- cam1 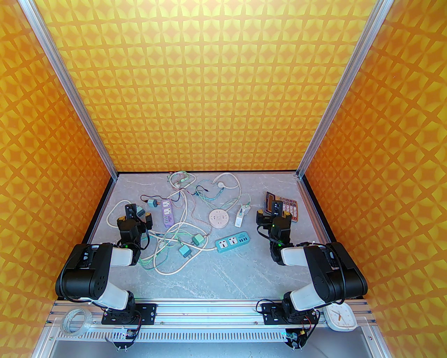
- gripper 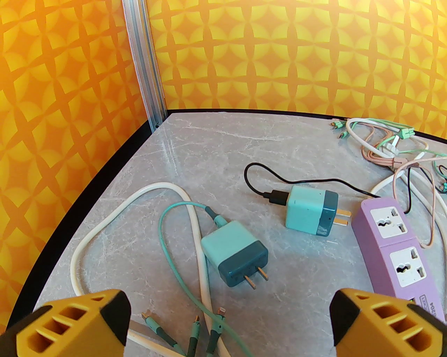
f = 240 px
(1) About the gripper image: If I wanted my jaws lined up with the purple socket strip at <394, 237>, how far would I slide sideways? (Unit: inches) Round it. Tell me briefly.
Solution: Should be 6 in right.
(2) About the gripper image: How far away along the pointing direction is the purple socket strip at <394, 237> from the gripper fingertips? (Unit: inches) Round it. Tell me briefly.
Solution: 2 in forward.
